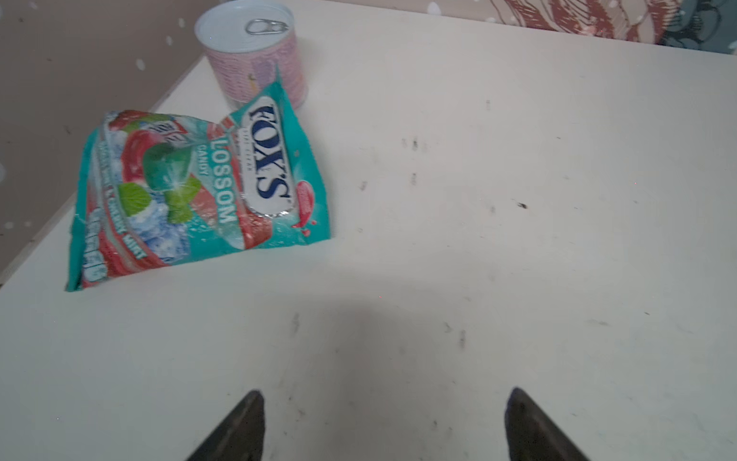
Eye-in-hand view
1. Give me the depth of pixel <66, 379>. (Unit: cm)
18.1 cm
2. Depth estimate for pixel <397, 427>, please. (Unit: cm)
16.5 cm
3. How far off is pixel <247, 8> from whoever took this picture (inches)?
10.5 in
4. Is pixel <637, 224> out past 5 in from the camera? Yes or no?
Yes
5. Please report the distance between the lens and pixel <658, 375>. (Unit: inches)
6.8 in
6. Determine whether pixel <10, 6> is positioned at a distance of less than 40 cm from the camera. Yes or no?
Yes
